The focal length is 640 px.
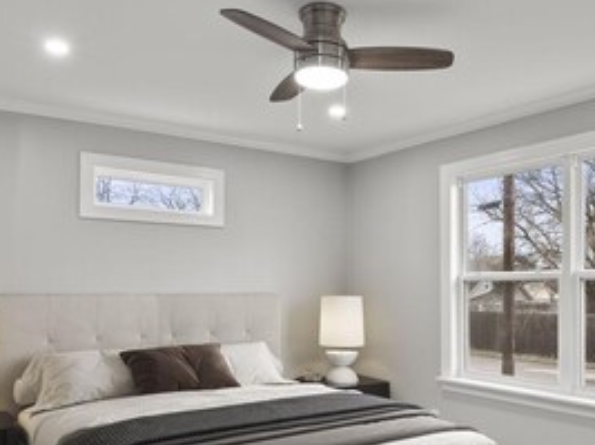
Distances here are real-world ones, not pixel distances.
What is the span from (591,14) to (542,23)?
0.70ft

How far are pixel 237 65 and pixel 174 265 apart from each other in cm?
184

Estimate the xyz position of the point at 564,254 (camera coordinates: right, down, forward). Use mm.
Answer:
(1742, 219, 4061)

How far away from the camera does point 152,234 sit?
4877 mm

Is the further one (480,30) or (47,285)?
(47,285)

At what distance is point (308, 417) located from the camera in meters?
3.27

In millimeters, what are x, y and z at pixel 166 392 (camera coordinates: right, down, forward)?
(-823, 1093, 4036)

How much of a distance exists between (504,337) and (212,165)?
2583 mm

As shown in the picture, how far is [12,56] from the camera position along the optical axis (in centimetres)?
365

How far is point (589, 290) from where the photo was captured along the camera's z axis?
156 inches

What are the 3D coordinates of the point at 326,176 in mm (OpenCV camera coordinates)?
(274, -374, 5781)

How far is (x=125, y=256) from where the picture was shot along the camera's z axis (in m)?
4.74

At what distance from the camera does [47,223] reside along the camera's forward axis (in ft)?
14.7

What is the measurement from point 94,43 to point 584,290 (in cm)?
318

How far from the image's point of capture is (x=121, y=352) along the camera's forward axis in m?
4.29

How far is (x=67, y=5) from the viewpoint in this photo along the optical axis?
3.03 metres

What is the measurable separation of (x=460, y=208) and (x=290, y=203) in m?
1.45

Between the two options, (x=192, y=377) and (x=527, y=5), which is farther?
(x=192, y=377)

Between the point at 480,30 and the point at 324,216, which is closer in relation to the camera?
the point at 480,30

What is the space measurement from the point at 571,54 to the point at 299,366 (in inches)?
129

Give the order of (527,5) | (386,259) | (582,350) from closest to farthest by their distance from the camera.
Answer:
(527,5) → (582,350) → (386,259)

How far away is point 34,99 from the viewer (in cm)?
438

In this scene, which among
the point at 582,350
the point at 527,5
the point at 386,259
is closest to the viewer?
the point at 527,5
